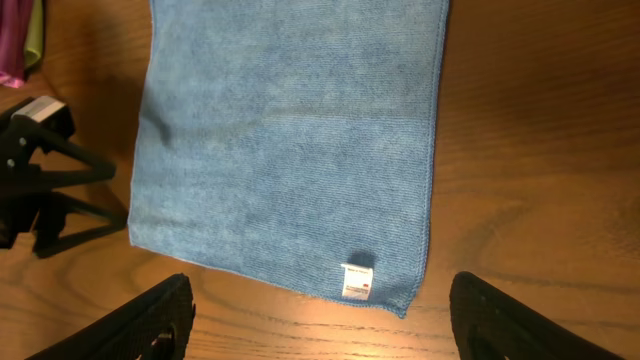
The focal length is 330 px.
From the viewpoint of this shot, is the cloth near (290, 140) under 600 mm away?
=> Yes
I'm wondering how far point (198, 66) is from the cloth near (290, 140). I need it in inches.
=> Approx. 5.2 in
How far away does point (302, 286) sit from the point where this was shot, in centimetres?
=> Approx. 26.2 cm
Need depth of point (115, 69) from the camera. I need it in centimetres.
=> Approx. 37.0 cm
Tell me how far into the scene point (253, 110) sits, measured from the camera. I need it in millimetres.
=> Approx. 292 mm
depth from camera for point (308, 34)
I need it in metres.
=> Approx. 0.275 m
